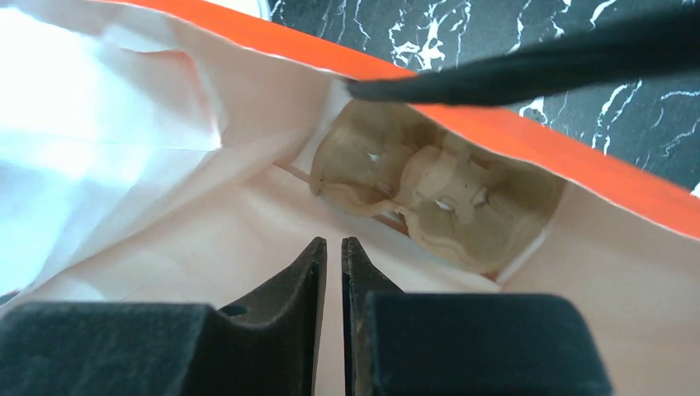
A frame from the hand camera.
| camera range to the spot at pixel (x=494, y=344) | 3 cm |
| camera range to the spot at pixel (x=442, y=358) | 3 cm |
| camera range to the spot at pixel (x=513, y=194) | 29 cm |
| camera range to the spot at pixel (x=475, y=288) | 28 cm |
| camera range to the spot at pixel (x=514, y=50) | 28 cm |
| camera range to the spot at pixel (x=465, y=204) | 29 cm |
